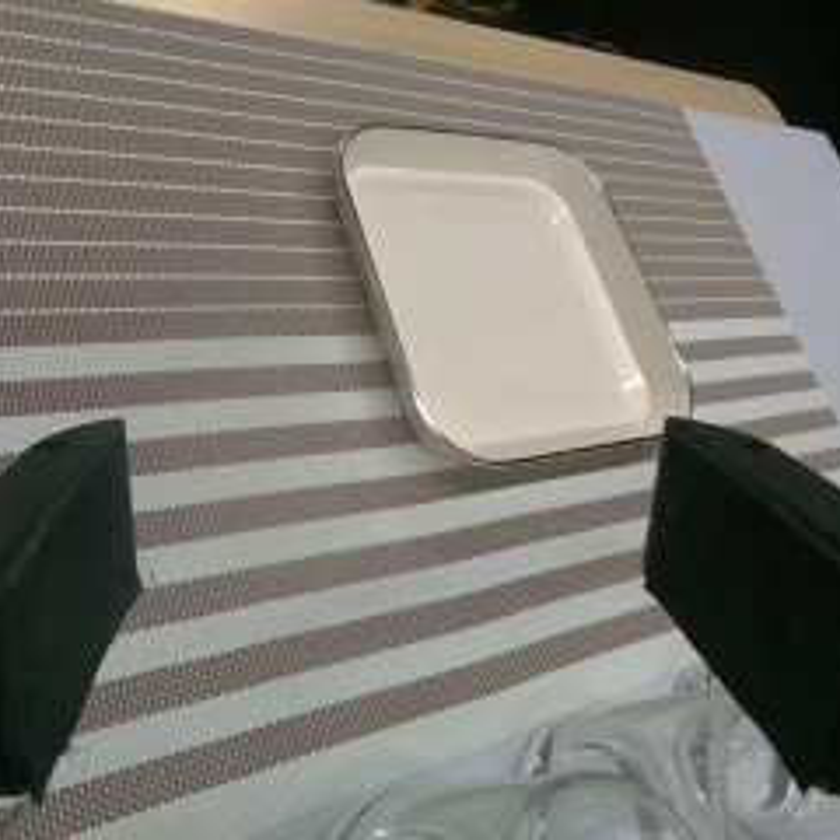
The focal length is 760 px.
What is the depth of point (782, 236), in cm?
46.9
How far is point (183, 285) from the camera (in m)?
0.264
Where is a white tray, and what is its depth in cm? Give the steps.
Location: (495, 288)
Opposite edges: (463, 135), (563, 452)
Span in pixels = sqrt((563 - 463)^2 + (452 - 135)^2) = 332 px
Physical span: about 14.9 cm
Depth = focal length * physical span / span in pixels = 760 * 14.9 / 332 = 34.1 cm
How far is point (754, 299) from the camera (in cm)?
42.7
